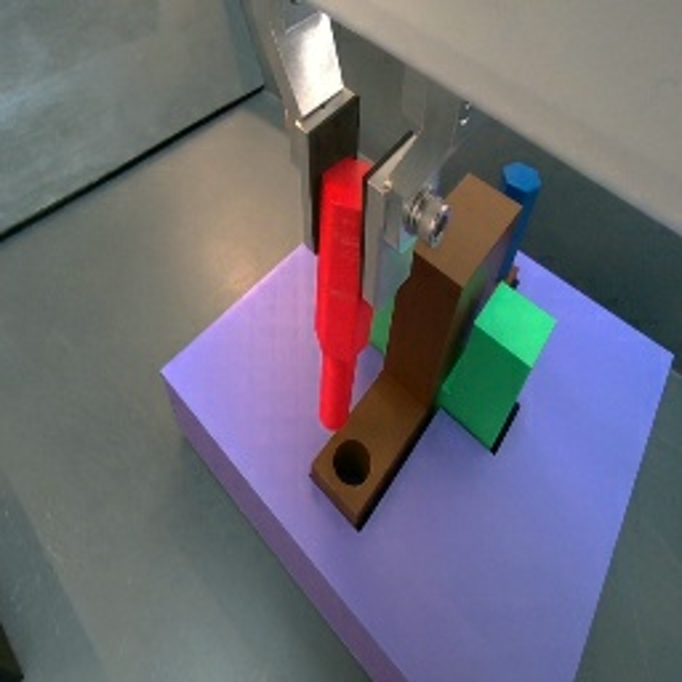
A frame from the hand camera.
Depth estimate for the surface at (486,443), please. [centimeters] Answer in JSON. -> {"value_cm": 22.7}
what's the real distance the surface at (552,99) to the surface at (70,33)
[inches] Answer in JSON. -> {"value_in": 19.2}
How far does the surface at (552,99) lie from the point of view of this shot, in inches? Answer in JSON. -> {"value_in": 2.4}
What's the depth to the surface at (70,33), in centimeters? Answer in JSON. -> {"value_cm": 40.1}
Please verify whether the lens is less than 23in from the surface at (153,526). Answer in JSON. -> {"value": true}
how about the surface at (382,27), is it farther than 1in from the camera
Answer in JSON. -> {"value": true}
